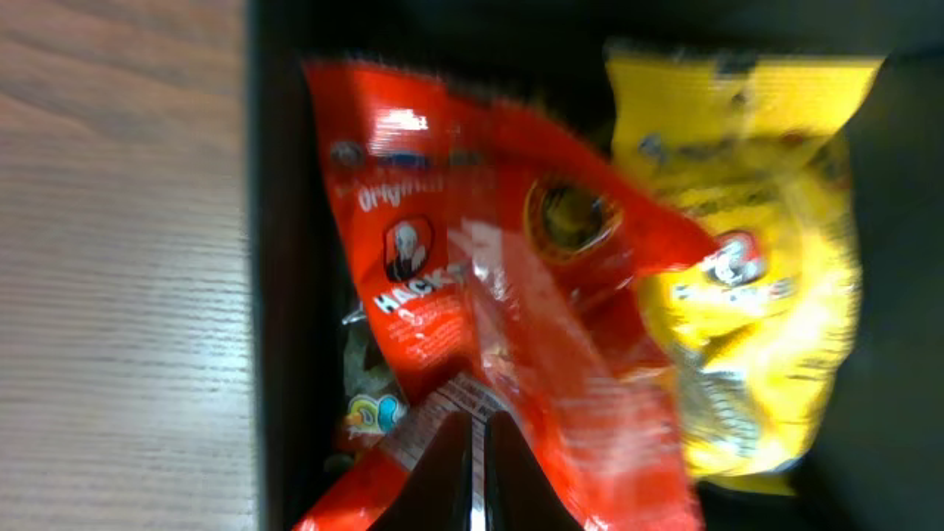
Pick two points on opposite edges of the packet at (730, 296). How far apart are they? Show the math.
Physical span ≈ 13.4 cm
Edge pixels: (720, 475), (744, 55)
Span in pixels = √((744 - 720)² + (475 - 55)²) = 421 px
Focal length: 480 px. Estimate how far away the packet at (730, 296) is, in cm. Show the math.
Distance = focal length · physical span / span in pixels = 480 · 13.4 / 421 = 15.3 cm
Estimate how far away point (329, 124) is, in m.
0.128
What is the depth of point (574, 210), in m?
0.126
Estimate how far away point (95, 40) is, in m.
0.149
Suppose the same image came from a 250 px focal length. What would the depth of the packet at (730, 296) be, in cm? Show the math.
Distance = focal length · physical span / span in pixels = 250 · 13.4 / 421 = 8.0 cm
